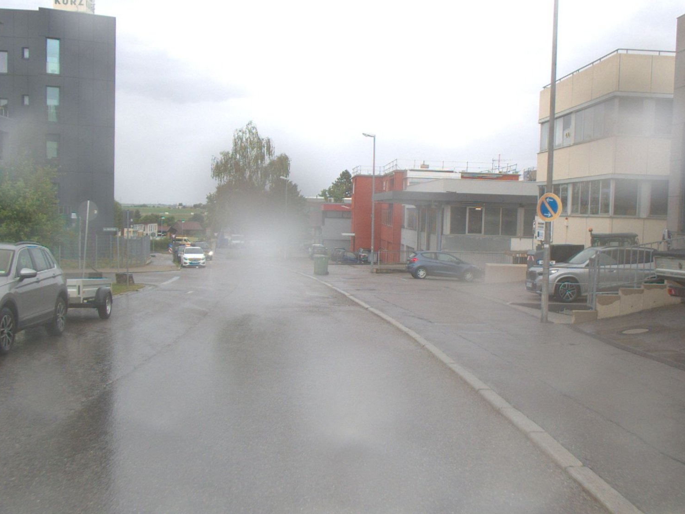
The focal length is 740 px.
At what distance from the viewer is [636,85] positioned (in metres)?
30.8

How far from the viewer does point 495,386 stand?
8.32m

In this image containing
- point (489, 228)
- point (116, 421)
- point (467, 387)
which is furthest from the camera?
point (489, 228)

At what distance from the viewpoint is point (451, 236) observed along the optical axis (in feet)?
175

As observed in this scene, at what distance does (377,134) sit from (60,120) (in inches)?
1383

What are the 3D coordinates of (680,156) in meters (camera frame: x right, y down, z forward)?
(11.64, -3.30, 25.41)

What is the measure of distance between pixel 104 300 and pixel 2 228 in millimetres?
4183

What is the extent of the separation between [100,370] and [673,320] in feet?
34.7

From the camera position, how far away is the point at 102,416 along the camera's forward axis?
23.0ft

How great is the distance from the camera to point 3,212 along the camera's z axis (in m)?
19.6

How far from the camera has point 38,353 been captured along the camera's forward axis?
1116 centimetres

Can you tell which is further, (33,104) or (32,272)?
(33,104)

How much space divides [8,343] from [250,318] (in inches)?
258

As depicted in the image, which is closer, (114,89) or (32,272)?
(32,272)

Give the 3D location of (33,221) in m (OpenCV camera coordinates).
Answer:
(-8.44, -0.93, 20.48)

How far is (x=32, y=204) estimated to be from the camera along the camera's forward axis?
1998 centimetres

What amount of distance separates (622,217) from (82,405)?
89.6 feet

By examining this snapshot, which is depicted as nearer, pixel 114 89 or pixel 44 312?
pixel 44 312

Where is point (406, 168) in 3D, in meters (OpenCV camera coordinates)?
(6.41, -8.42, 74.47)

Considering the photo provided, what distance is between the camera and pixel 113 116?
68.6 m

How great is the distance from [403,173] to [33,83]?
1393 inches

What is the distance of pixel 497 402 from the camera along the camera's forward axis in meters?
7.50

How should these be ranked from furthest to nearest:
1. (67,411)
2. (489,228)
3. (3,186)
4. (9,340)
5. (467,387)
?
(489,228), (3,186), (9,340), (467,387), (67,411)
